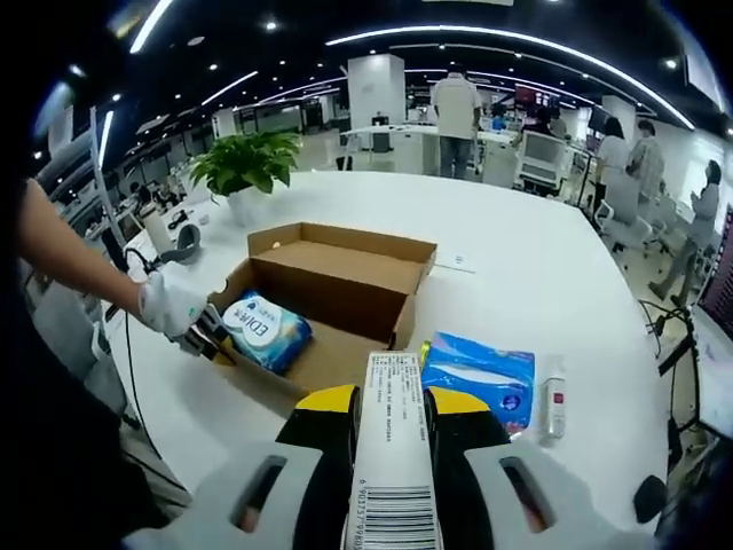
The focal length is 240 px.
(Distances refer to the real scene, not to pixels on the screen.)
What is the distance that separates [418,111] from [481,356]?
5836 mm

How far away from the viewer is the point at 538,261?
0.47 meters

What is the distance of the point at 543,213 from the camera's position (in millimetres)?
684

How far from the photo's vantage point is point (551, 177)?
1.90 metres

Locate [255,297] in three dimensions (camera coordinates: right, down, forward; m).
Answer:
(-0.202, 0.027, 0.338)

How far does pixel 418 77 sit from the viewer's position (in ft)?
14.42

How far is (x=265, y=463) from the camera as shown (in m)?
0.05

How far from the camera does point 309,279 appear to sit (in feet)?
1.11

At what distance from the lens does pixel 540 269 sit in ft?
1.49

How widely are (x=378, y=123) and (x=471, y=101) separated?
3034mm

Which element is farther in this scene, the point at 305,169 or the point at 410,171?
the point at 305,169

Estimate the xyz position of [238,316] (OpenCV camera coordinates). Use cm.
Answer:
(-21.5, 5.4, 30.6)

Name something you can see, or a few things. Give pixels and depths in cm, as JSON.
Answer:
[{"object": "potted plant", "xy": [246, 166], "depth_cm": 57.2}, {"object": "small bottle", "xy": [553, 413], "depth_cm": 20.5}, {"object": "table", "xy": [537, 275], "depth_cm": 44.1}, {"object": "wipes pack", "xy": [265, 330], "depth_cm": 29.0}, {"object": "barcode label", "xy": [392, 457], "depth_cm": 6.8}]

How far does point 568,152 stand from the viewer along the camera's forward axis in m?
2.90

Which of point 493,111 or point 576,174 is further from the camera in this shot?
point 493,111

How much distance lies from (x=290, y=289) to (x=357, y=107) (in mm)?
5824

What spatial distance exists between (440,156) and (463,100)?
744 millimetres
